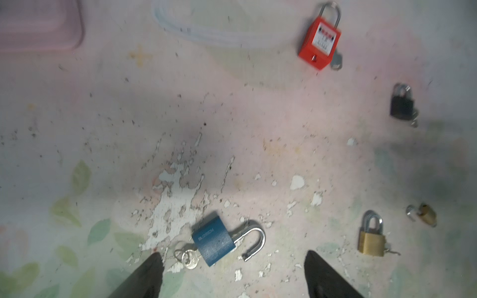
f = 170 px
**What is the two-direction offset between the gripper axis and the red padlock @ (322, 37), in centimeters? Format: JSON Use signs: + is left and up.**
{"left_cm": -11.8, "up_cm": 12.5}

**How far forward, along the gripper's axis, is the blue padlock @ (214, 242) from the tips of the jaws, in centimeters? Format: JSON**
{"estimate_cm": 6.2}

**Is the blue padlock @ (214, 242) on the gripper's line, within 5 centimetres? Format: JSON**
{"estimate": false}

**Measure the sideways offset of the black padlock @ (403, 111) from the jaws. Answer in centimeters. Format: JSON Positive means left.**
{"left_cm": -25.8}

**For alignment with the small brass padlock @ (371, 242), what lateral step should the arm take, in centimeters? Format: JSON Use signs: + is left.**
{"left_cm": -19.1}

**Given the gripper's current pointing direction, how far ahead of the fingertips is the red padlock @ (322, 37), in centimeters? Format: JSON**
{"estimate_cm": 19.4}

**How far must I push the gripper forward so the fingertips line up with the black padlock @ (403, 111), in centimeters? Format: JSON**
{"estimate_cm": 19.0}

